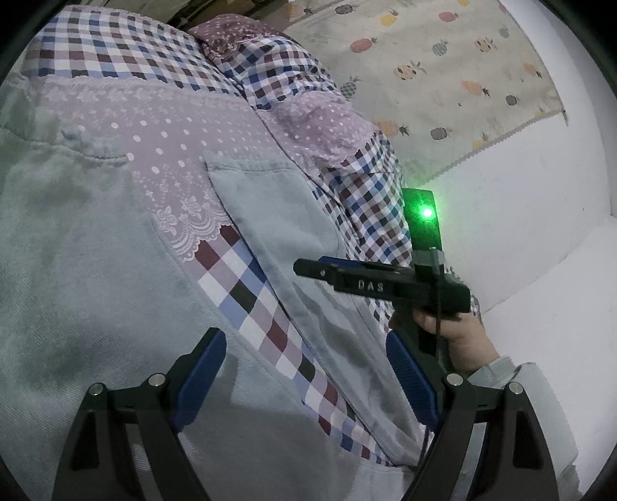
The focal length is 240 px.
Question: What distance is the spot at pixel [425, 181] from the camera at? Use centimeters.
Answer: 102.9 centimeters from the camera.

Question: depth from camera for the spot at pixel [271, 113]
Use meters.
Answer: Somewhere near 0.511 meters.

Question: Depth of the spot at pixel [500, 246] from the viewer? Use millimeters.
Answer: The spot at pixel [500, 246] sits about 1085 millimeters away.

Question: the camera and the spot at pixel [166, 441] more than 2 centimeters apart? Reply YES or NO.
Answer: YES

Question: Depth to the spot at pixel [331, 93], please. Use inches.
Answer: The spot at pixel [331, 93] sits about 22.8 inches away.

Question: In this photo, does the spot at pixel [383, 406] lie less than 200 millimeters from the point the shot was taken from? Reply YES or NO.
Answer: NO

